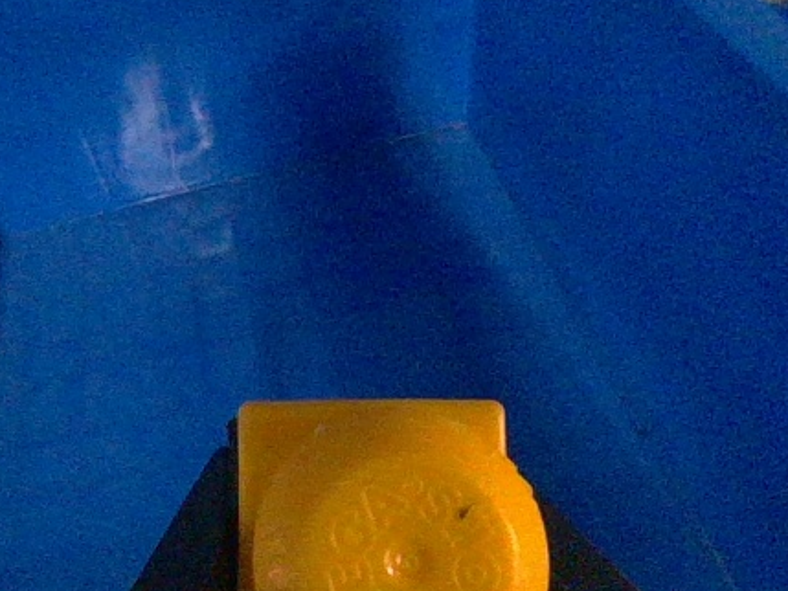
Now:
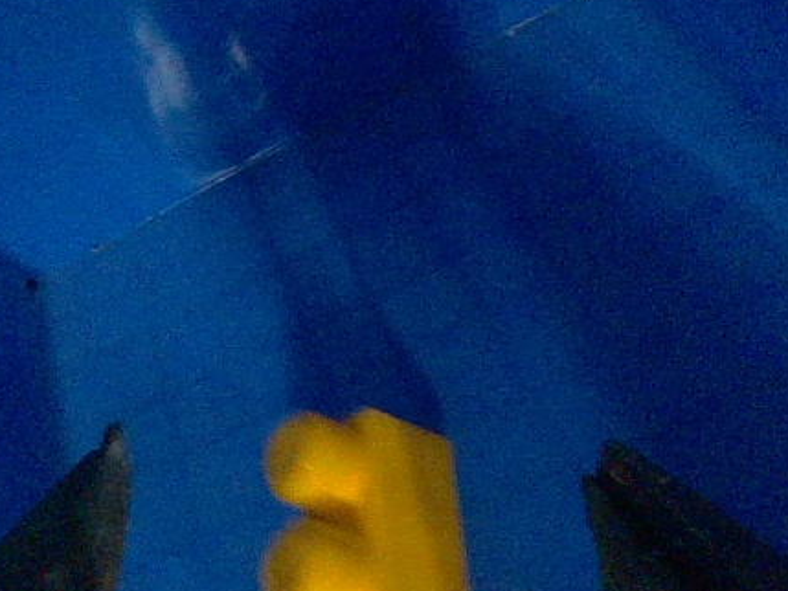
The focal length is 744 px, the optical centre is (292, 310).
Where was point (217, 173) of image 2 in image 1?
[159, 191]
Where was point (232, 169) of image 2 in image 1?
[170, 191]
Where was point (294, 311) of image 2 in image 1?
[191, 296]
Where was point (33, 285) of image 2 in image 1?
out of view
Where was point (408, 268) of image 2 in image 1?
[277, 281]
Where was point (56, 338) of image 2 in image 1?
[5, 285]
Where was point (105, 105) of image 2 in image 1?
[91, 119]
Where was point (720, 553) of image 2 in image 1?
on the gripper
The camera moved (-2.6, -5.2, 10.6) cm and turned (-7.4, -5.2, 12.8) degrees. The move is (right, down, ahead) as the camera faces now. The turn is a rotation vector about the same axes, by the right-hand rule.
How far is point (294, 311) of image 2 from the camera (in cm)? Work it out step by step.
Match in image 1: (191, 296)
Lens distortion: small
Corrected for the turn = (191, 296) rotated by (7.4, 5.2, -12.8) degrees = (247, 216)
Shift in y = 216 - 311 = -95 px
Pixels from centre = 216 - 310 = -94 px
Depth = (focal length * move down - pixels from centre * move ahead) / shift = (744 * (-5.2) - (-94) * 10.6) / (-95) = (-3868.8 - (-996.4)) / (-95) = -2872.4 / (-95) = 30.2 cm
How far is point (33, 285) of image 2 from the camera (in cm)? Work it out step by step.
Match in image 1: out of view, so can't triangulate
Estimated depth ≈ 36.9 cm
